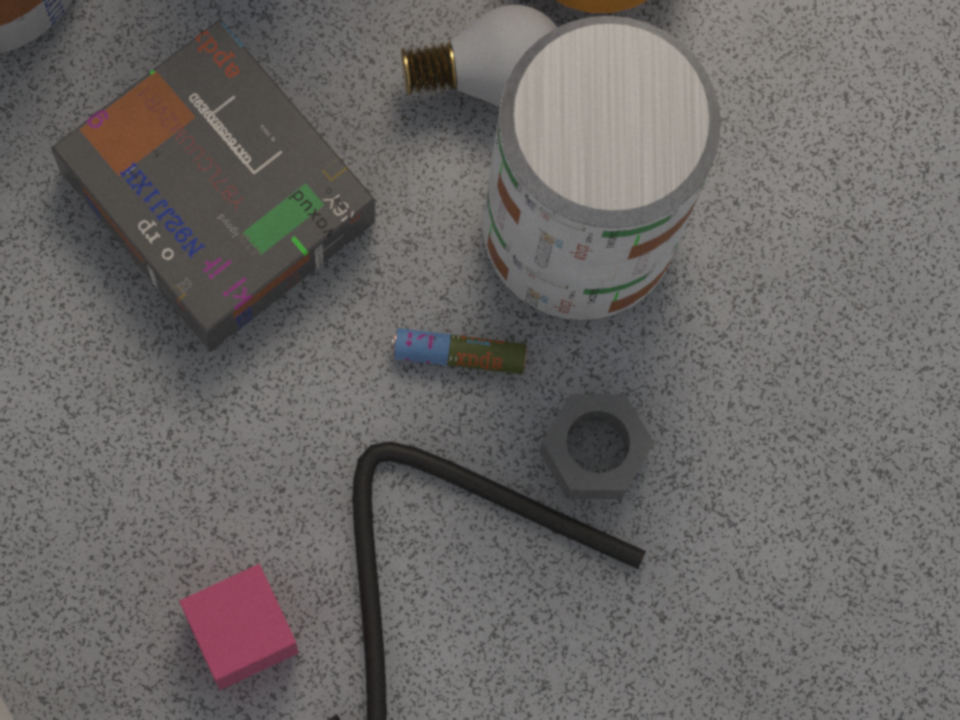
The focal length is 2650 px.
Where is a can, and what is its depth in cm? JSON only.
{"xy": [597, 165], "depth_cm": 78.0}
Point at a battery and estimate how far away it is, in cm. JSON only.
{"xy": [459, 351], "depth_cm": 88.0}
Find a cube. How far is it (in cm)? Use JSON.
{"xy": [239, 626], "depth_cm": 83.8}
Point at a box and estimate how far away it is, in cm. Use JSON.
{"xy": [215, 184], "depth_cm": 87.0}
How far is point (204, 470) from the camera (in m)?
0.878
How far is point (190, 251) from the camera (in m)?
0.865
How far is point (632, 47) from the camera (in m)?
0.789
